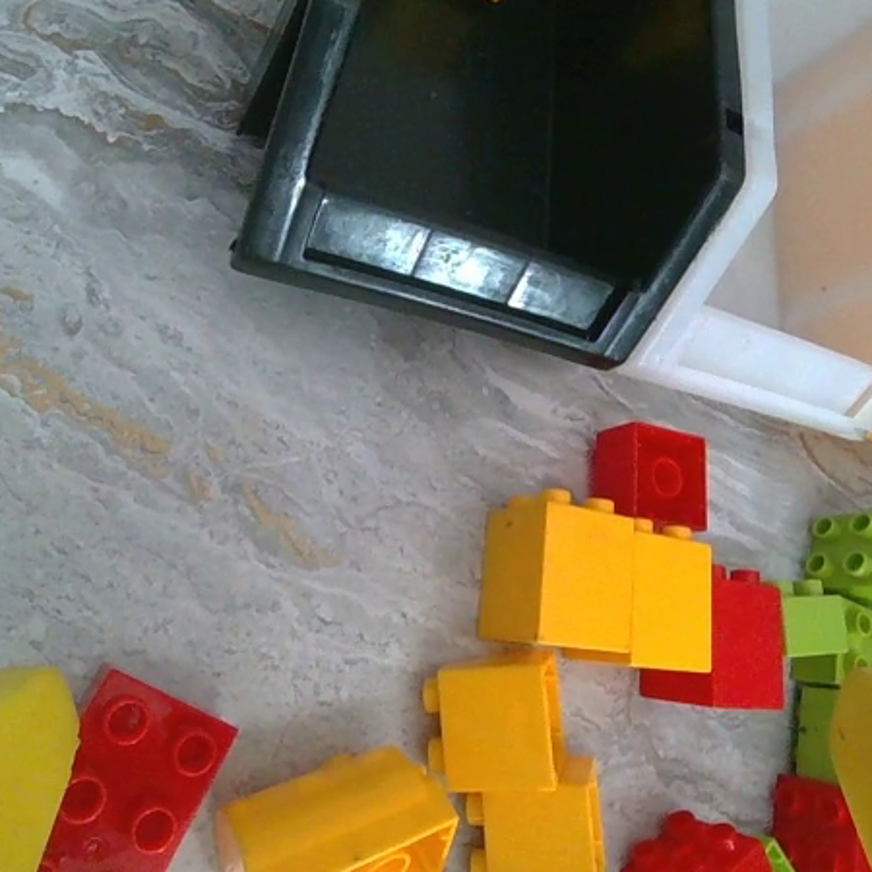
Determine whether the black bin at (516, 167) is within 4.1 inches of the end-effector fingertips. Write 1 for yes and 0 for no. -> 0
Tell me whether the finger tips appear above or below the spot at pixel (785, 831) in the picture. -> above
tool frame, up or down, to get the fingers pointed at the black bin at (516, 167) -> up
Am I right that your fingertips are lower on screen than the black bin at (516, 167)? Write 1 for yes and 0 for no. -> 1
